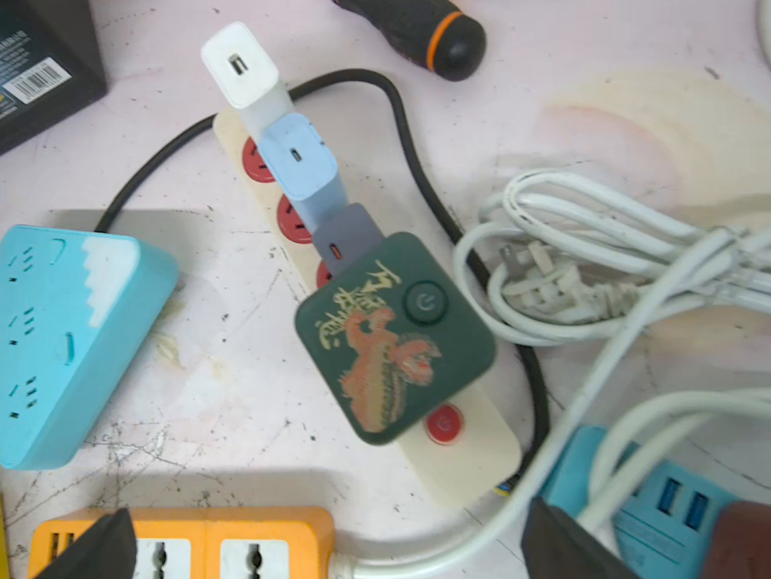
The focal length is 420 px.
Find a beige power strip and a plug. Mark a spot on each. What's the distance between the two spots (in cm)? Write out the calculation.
Beige power strip: pixel (463, 468), depth ≈ 18.7 cm
Plug: pixel (244, 72), depth ≈ 20.0 cm
Difference across the image ≈ 19.6 cm
Depth difference = 20.0 − 18.7 = 1.3 cm
Distance = √(difference across the image² + depth difference²) = √(19.6² + 1.3²) = 19.6 cm
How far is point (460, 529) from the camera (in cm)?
20.7
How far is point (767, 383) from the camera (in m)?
0.193
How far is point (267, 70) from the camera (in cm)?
19.2
